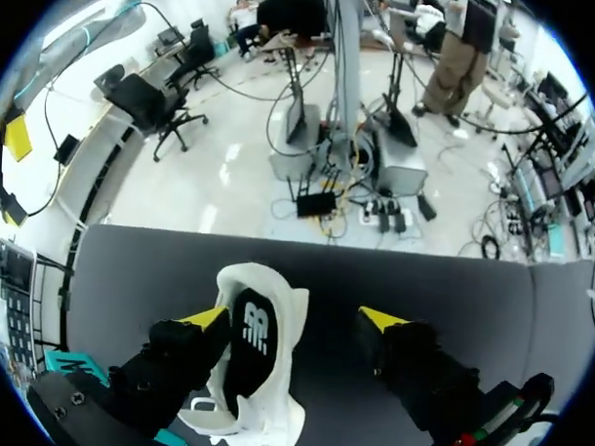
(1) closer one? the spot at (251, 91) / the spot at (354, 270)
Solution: the spot at (354, 270)
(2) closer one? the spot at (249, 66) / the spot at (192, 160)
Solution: the spot at (192, 160)
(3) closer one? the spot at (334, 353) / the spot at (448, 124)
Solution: the spot at (334, 353)
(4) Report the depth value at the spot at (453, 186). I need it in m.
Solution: around 1.08 m
